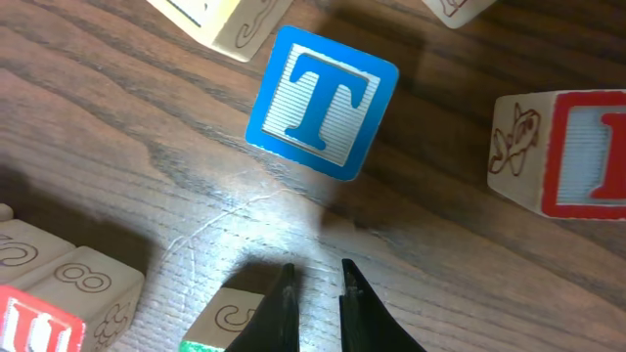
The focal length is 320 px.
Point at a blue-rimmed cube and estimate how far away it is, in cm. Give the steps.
Pixel: (329, 83)
Opposite edges: (298, 161), (342, 44)
Apparent span = √((342 − 298)² + (161 − 44)²) = 125 px
True span ≈ 2.9 cm
Distance = focal length × true span ÷ apparent span = 320 × 2.9 ÷ 125 = 7.4 cm
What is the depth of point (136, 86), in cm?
11.3
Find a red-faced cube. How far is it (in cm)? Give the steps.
Pixel: (558, 155)
Opposite edges: (557, 92), (557, 217)
Apparent span = 217 − 92 = 125 px
True span ≈ 2.9 cm
Distance = focal length × true span ÷ apparent span = 320 × 2.9 ÷ 125 = 7.4 cm
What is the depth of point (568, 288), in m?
0.106
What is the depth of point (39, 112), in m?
0.120
